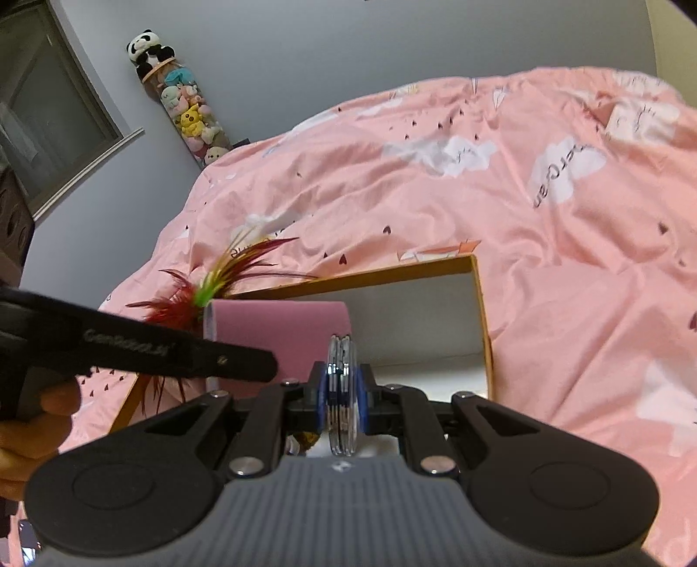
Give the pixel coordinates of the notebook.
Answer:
(283, 331)

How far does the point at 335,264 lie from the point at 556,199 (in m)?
0.298

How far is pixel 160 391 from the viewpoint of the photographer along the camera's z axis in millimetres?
274

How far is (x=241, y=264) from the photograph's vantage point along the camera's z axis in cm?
25.0

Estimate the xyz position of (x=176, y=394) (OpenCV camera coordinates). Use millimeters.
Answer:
(-157, 95, 270)

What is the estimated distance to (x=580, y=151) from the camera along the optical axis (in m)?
0.305

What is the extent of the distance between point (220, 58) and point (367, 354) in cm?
211.9

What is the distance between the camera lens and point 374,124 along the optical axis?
2.200 ft

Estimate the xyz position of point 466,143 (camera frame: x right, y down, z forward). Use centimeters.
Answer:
(24.3, -29.4, 56.1)

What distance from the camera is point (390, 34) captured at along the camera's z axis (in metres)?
1.393

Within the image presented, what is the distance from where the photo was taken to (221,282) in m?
0.243

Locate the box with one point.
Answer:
(479, 314)

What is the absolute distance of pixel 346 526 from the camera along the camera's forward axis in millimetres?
42

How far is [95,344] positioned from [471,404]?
12.5 cm

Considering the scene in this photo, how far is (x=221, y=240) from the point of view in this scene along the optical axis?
0.559 metres

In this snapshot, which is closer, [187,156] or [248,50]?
[248,50]

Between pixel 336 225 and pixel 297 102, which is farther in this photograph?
pixel 297 102

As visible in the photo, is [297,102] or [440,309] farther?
[297,102]

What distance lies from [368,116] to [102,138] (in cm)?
171.0
